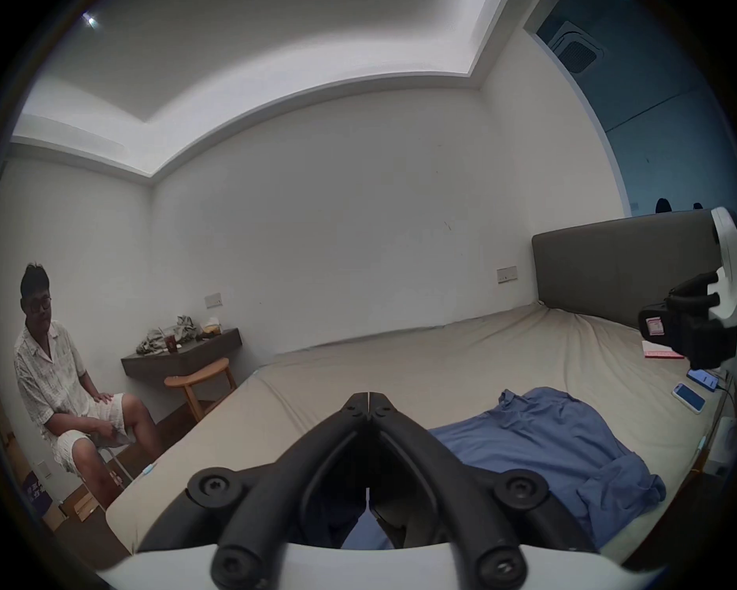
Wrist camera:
camera distance the point at (435,324) minus the point at (542,348) (feet) ... 2.3
the point at (289,330) distance from lens (feet) ... 4.9
straight-line distance the point at (538,362) to the point at (353,168) (feet) ... 4.9
